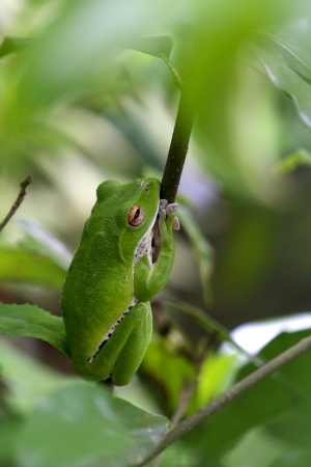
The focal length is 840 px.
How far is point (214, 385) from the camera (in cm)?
24.7
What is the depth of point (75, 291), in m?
0.18
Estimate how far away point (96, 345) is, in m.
0.19
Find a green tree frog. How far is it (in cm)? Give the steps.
Pixel: (117, 279)
Endpoints: (94, 379), (140, 180)
Span in the image = √((140 − 94)² + (379 − 180)²) = 204 px
Real span ≈ 4.8 cm
Depth = focal length × real span ÷ span in the image = 840 × 4.8 ÷ 204 = 19.8 cm
